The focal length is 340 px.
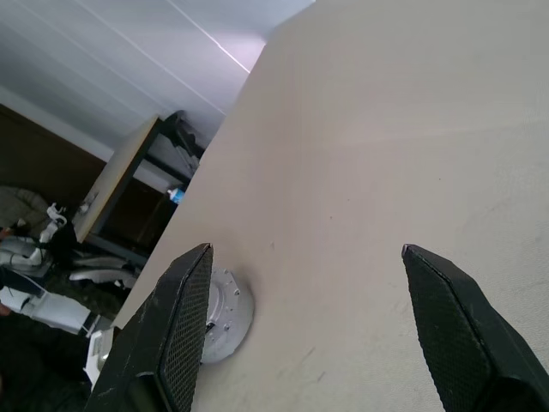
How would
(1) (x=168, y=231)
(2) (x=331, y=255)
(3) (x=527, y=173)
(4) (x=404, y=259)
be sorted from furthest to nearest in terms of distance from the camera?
(1) (x=168, y=231) > (2) (x=331, y=255) > (3) (x=527, y=173) > (4) (x=404, y=259)

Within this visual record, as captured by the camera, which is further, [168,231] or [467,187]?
[168,231]

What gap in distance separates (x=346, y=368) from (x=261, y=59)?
777mm

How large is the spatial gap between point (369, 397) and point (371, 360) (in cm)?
2.3

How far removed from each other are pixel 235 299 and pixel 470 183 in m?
0.23

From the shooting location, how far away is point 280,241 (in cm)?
36.8

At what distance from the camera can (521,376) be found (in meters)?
0.06

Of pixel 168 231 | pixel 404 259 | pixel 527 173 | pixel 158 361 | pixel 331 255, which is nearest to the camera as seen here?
pixel 158 361

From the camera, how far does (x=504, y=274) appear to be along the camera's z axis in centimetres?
19.6

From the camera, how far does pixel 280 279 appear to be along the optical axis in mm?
337

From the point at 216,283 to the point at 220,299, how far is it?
2.0 centimetres

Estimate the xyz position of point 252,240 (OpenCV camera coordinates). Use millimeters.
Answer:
(-24, 43, 411)

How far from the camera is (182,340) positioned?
74 mm

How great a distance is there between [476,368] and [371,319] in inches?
7.39

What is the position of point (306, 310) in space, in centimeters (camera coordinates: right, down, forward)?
(3.0, 9.1, 29.4)

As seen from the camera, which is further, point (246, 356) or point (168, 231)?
point (168, 231)

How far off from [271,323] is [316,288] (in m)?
0.06

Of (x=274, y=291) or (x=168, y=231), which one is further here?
(x=168, y=231)

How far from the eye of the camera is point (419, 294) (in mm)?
96

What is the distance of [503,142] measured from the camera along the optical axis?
239 mm

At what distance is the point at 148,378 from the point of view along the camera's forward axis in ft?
0.20

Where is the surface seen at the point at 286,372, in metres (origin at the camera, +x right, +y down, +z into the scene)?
(0.012, 0.137, 0.275)

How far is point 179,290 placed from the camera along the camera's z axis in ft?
0.26
